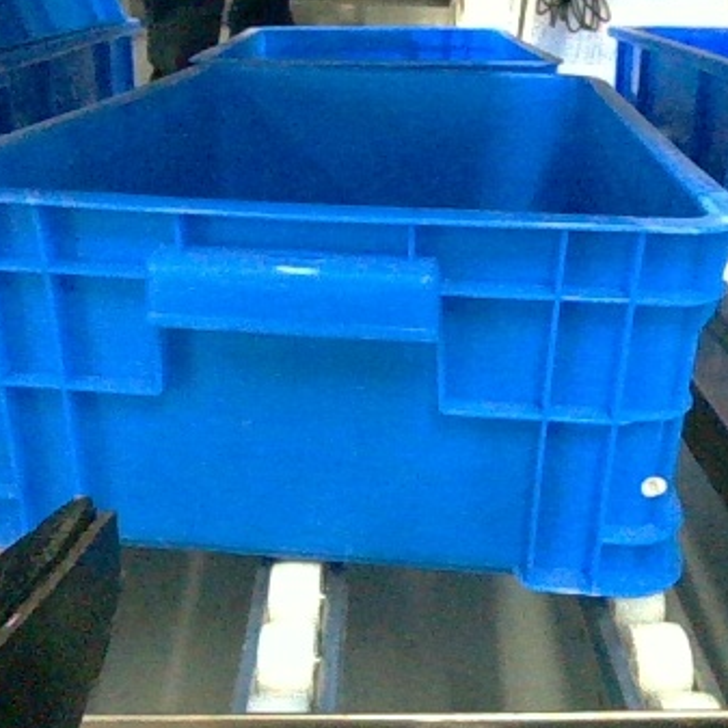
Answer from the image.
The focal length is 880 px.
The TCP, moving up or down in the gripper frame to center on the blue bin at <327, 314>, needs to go 8.5 cm down.
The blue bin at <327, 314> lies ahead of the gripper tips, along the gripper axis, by 18.0 cm.
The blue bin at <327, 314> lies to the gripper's left.
